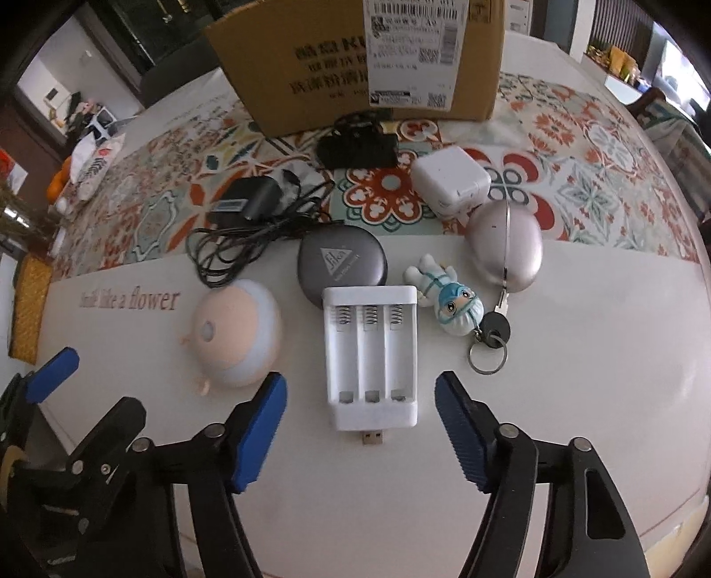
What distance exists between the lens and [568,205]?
166mm

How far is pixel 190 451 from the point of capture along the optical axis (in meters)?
0.06

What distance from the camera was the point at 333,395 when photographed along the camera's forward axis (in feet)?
0.45

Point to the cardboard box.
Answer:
(356,58)

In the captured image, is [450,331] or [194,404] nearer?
[450,331]

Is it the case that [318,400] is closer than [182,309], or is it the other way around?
[318,400]

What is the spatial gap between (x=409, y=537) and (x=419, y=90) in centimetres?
33.4

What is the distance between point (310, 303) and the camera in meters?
0.18

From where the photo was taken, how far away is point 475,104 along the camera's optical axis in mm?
179

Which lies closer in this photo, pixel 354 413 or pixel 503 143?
pixel 354 413

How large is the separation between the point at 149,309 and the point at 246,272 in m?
0.12

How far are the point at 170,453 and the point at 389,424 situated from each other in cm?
10.4

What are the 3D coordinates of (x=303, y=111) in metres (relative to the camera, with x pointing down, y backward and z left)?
(-0.184, -0.208, 0.053)

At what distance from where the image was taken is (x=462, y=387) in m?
0.10

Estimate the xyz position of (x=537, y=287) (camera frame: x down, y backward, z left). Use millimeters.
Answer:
(-13, -154, -118)

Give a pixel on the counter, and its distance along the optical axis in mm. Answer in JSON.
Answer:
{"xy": [578, 356], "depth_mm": 136}

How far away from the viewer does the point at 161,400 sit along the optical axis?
181 mm

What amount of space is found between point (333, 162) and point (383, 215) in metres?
0.07

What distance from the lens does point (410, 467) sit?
13.9 cm
